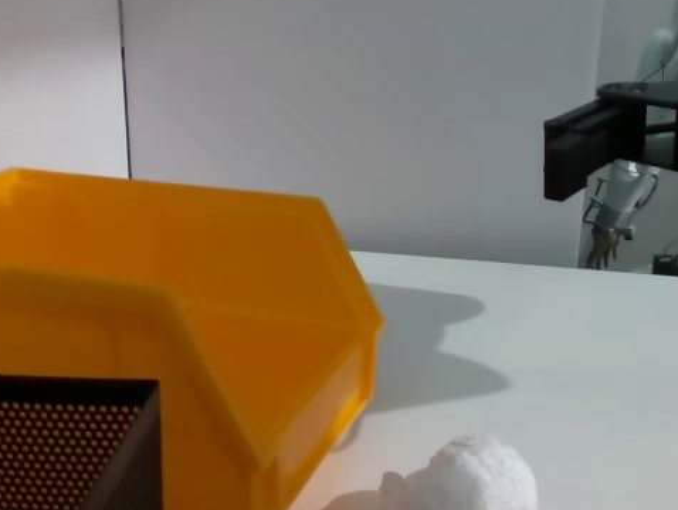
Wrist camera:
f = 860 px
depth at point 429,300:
0.622 m
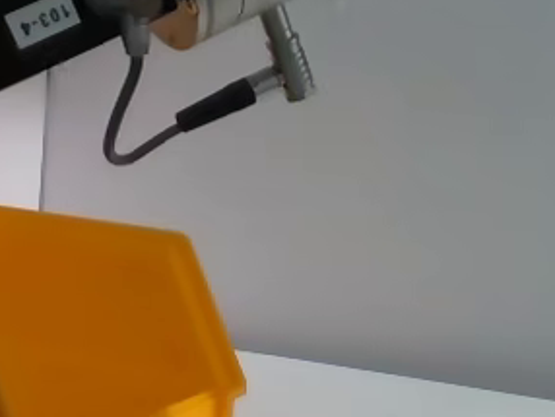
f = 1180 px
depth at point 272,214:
0.827 m
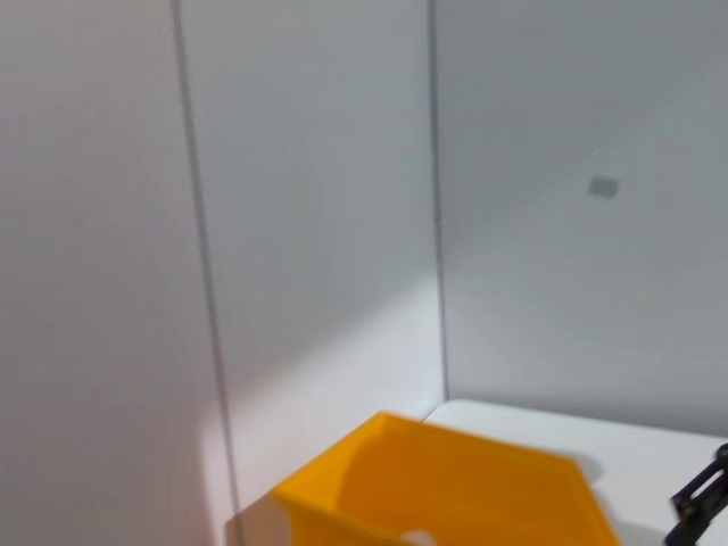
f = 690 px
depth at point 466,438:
0.581 m
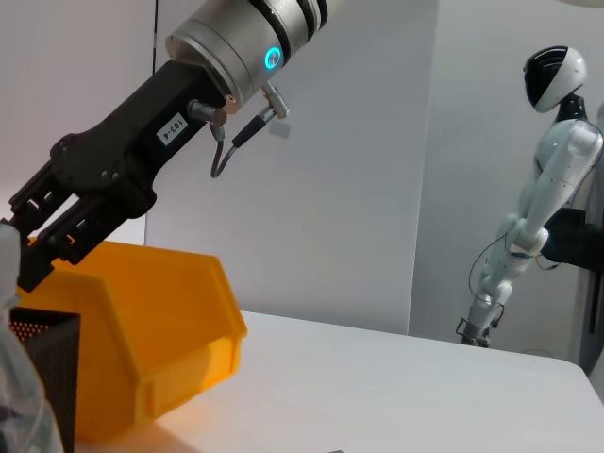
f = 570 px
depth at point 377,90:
0.775 m
